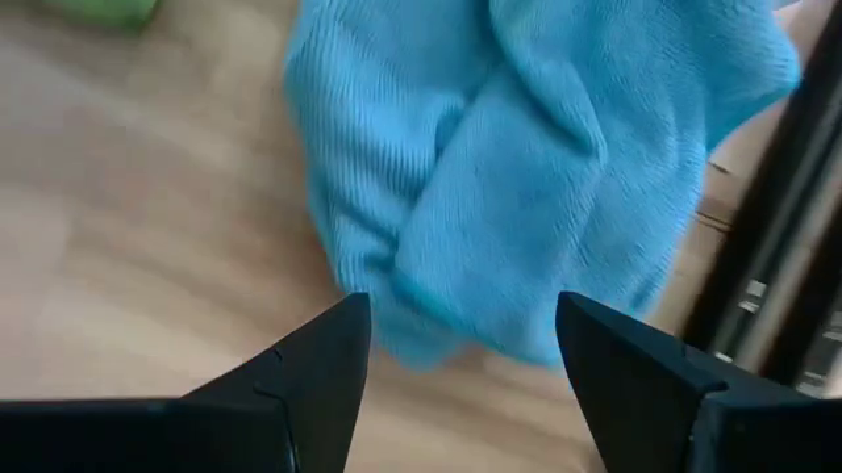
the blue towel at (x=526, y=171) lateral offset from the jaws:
2.2 centimeters to the right
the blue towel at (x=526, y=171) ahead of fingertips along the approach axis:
4.6 centimeters
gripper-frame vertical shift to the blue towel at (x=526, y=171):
2.6 centimeters up
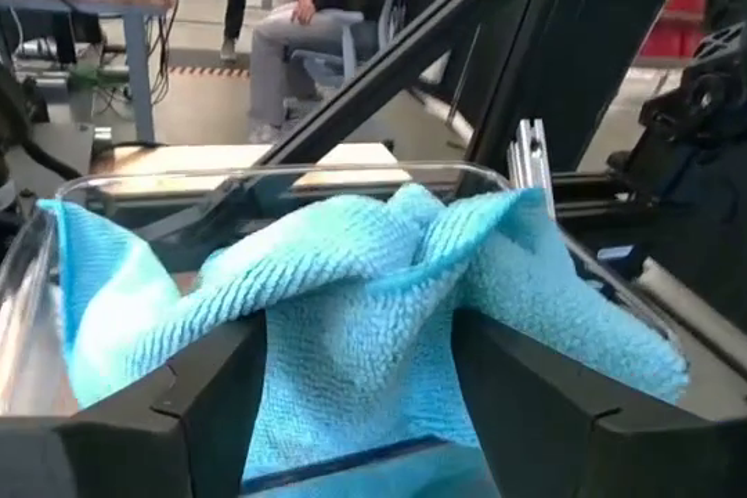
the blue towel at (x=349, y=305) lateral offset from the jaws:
0.5 centimeters to the left
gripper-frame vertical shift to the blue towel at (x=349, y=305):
1.3 centimeters up
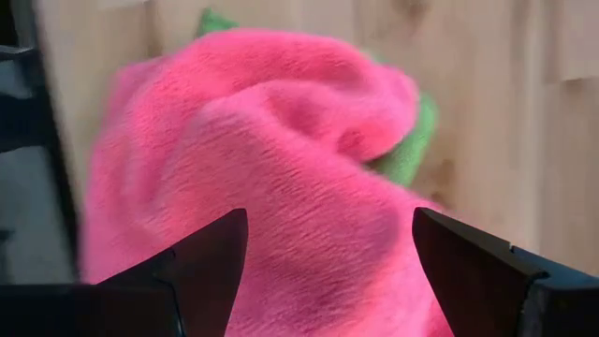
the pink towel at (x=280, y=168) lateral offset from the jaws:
2.1 centimeters to the left
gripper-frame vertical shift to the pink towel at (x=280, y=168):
1.3 centimeters up
